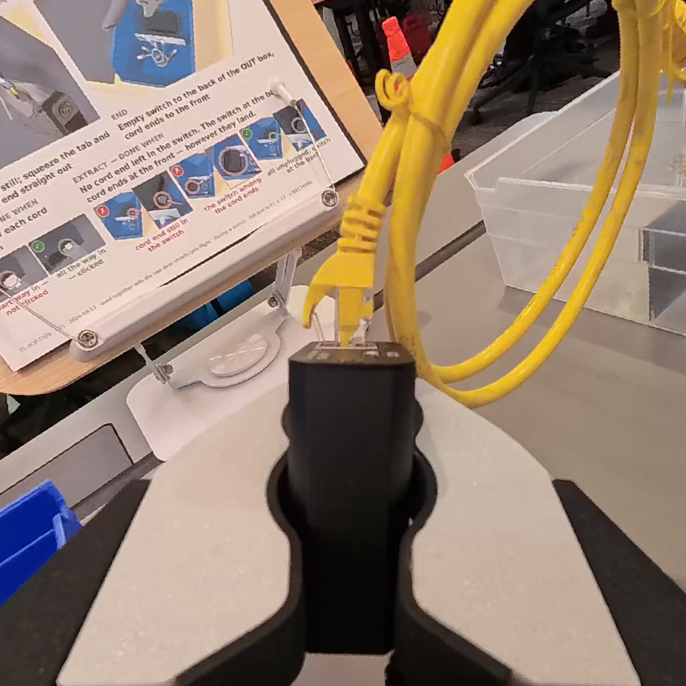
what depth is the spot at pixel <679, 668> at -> 57 mm
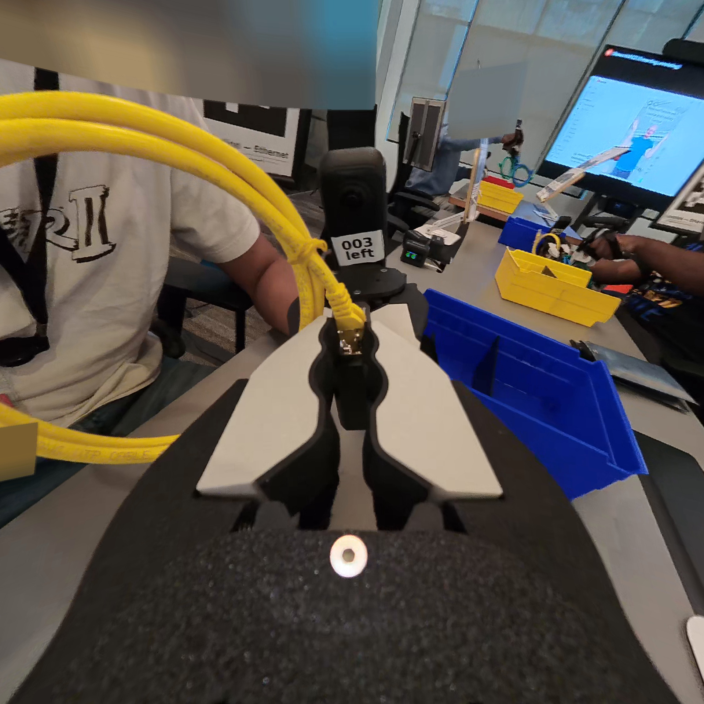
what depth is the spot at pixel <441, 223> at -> 1189 mm
